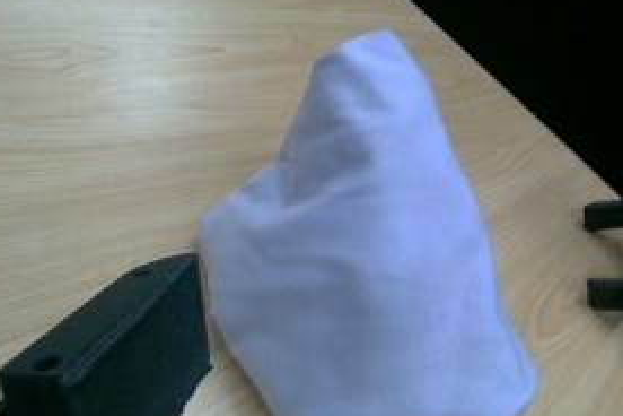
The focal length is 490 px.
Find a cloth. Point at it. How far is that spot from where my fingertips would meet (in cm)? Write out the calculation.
Where the fingertips would meet: pixel (421, 274), depth ≈ 11.4 cm
Cloth: pixel (373, 254), depth ≈ 16.3 cm
Ahead = object depth - fingertip depth = 16.3 - 11.4 = 4.9 cm
Right of the fingertips ≈ -1.2 cm
Down from the fingertips ≈ -0.3 cm
Straight-line distance = sqrt(ahead^2 + right^2 + down^2) = sqrt(4.9^2 + (-1.2)^2 + (-0.3)^2) = 5.1 cm
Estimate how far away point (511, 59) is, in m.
0.67
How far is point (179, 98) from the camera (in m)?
0.28
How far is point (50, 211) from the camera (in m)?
0.20
